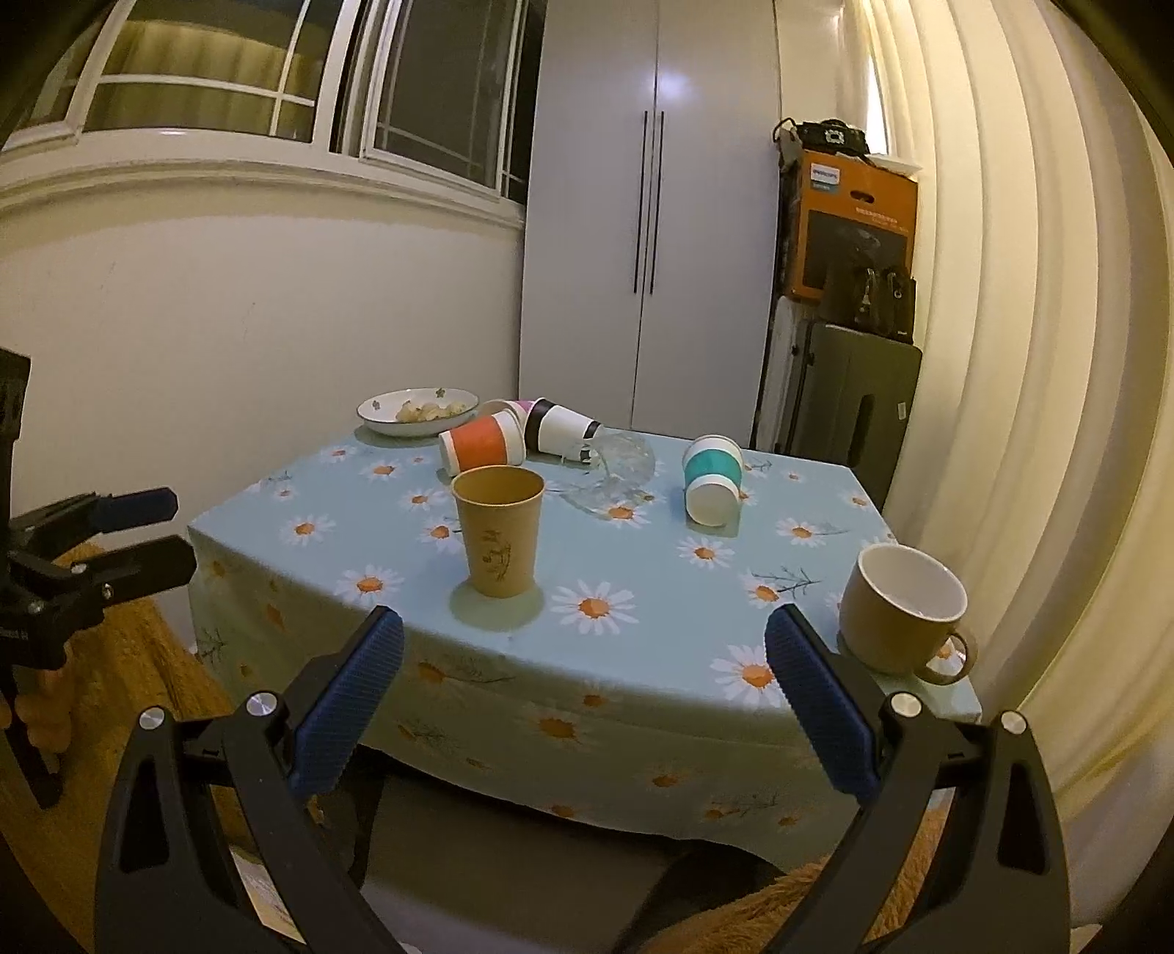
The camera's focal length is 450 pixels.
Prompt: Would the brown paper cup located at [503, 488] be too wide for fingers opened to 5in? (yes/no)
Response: No.

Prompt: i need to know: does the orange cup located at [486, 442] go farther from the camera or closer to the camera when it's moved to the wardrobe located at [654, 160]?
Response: Farther.

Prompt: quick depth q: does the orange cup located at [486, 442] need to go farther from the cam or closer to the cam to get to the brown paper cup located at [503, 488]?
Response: Closer.

